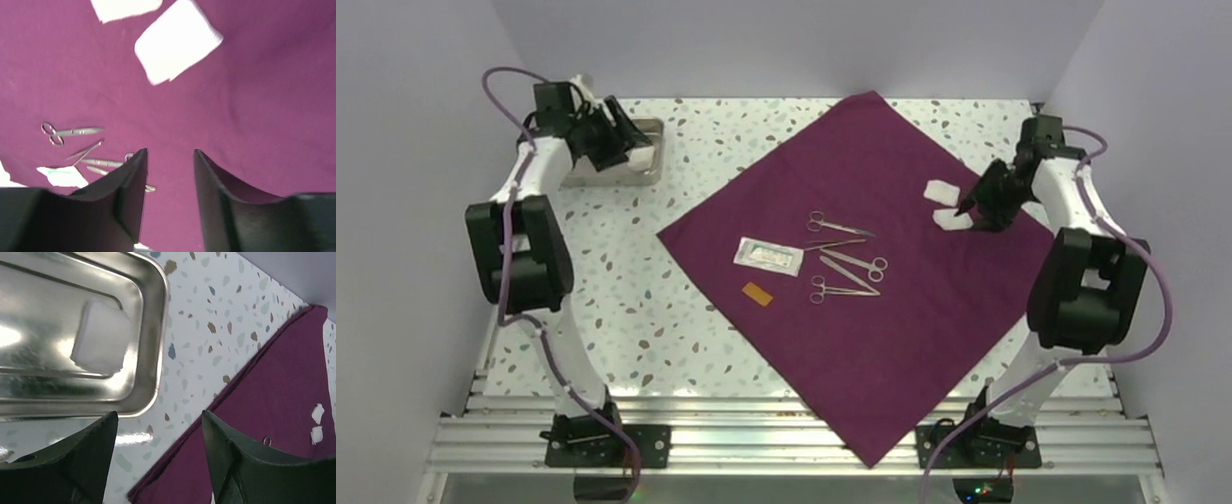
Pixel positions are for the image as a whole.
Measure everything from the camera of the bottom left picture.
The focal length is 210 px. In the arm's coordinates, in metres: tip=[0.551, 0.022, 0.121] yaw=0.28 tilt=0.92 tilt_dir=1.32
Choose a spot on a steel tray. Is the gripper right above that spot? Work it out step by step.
Steel tray: at (158, 331)
Going straight down, the gripper lands at: (111, 394)
Error right in the image ≈ 0.040 m
Error up in the image ≈ 0.070 m
Image right, in the arm's axes = (cos(yaw), sin(yaw)) = (cos(0.28), sin(0.28)) = (0.961, 0.276)
Image up, in the arm's axes = (-sin(yaw), cos(yaw)) = (-0.276, 0.961)
Move = error right × image right + error up × image up = 0.040 × (0.961, 0.276) + 0.070 × (-0.276, 0.961) = (0.019, 0.078) m
Goal = tip + move = (0.551, 0.022) + (0.019, 0.078) = (0.570, 0.100) m
Distance to move = √(0.019² + 0.078²) = 0.080 m
Lined up (within 0.02 m)? 0.080 ≥ 0.02, so no
